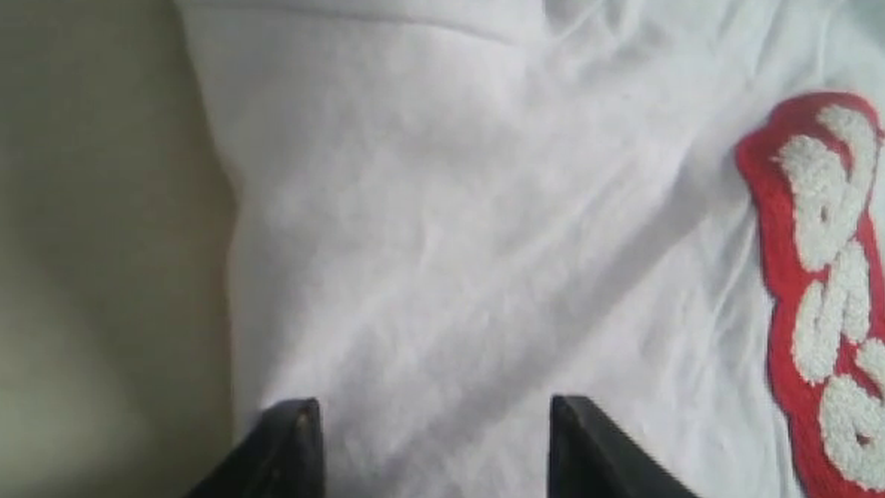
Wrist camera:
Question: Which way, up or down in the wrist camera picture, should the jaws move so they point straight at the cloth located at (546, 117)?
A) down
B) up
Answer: B

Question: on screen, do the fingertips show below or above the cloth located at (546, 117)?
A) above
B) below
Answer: B

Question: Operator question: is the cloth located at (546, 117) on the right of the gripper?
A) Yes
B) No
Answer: A

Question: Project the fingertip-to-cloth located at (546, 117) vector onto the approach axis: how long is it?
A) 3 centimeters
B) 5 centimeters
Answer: B

